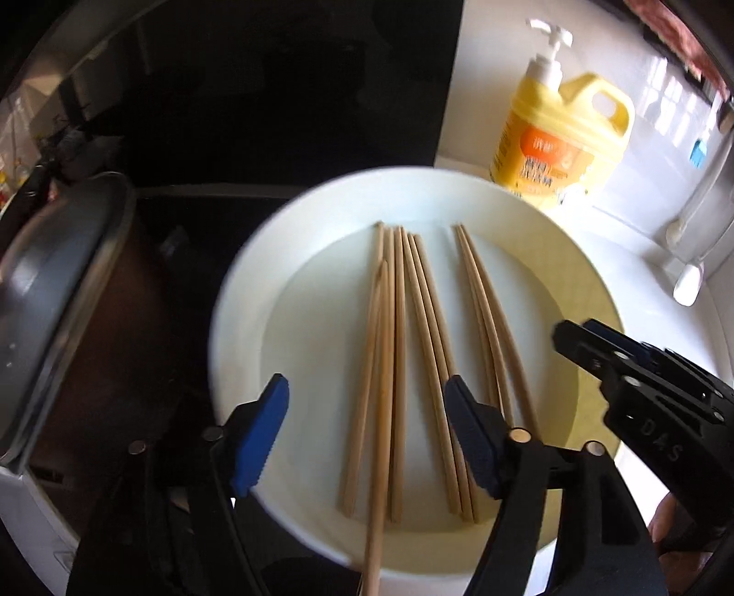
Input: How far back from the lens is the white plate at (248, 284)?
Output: It's roughly 6.8 inches from the lens.
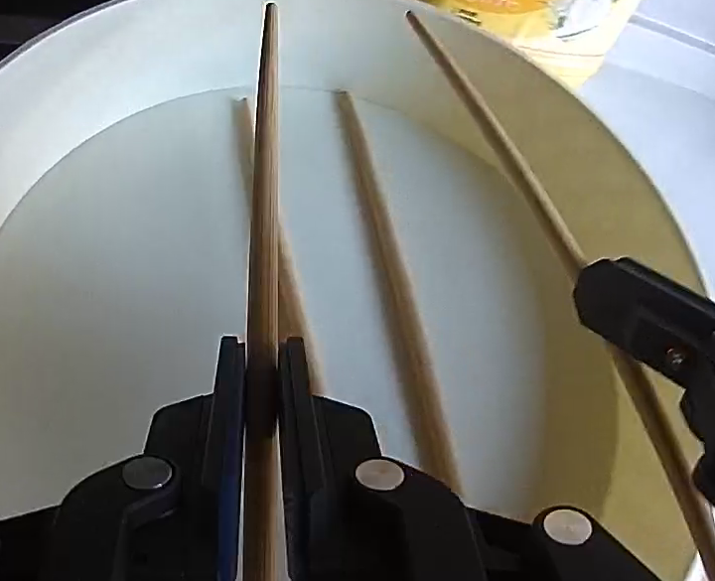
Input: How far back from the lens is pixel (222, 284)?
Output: It's roughly 8.7 inches from the lens.
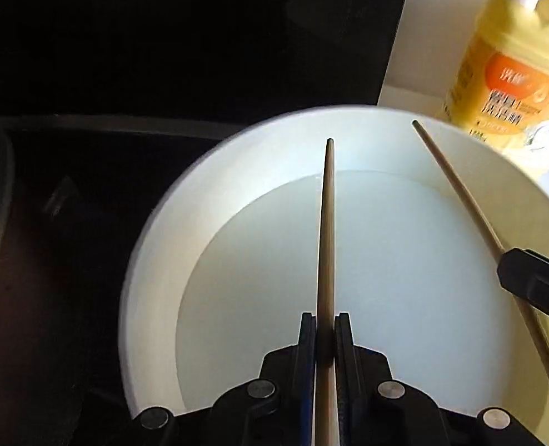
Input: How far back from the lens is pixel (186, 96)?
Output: It's roughly 12.1 inches from the lens.
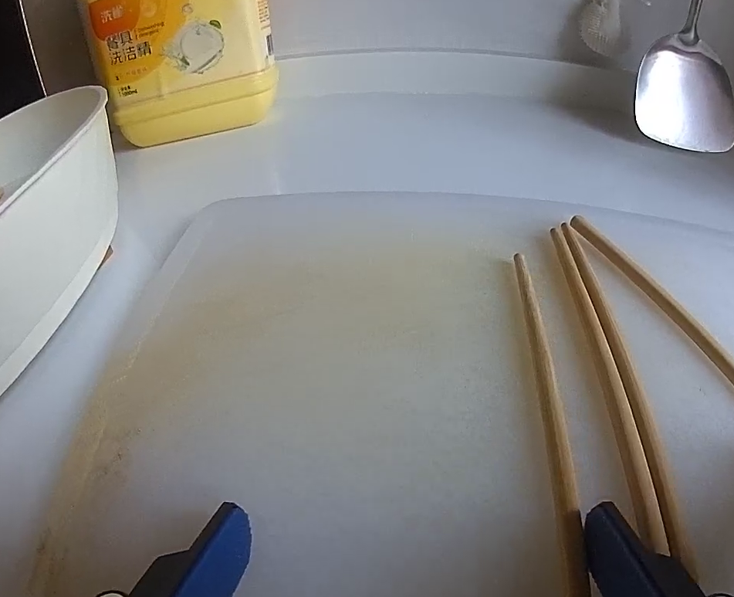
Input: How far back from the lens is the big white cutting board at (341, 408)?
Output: It's roughly 5.6 inches from the lens.
